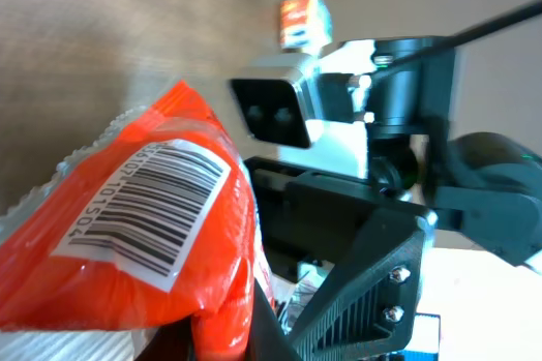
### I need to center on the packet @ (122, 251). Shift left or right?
left

